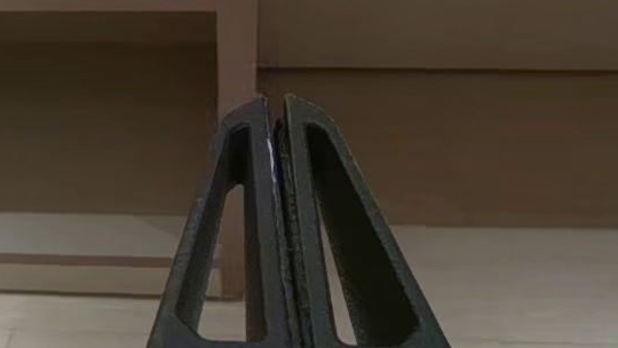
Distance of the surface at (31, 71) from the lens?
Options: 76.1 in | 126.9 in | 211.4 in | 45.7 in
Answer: 45.7 in
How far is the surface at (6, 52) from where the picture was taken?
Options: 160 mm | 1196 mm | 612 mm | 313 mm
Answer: 1196 mm
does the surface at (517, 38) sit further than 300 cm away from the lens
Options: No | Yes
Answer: No
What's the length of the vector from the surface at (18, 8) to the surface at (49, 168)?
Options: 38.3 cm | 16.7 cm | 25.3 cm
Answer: 38.3 cm
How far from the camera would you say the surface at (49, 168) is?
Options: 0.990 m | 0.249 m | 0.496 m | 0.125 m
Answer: 0.990 m
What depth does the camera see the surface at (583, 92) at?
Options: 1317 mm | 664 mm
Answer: 1317 mm
